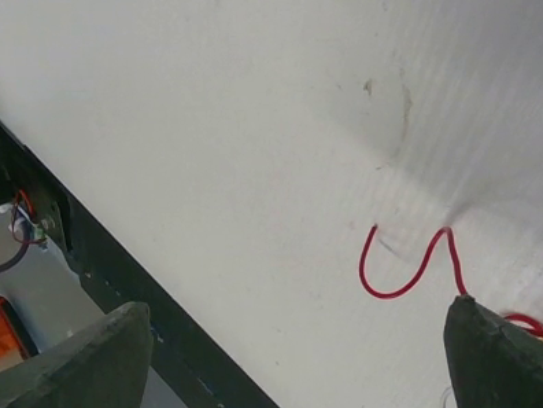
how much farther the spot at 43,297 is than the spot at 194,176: 16 inches
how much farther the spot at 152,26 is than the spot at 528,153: 5 inches
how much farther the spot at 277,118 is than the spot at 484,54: 3 inches
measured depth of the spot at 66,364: 4 inches
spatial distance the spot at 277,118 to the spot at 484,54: 4 inches
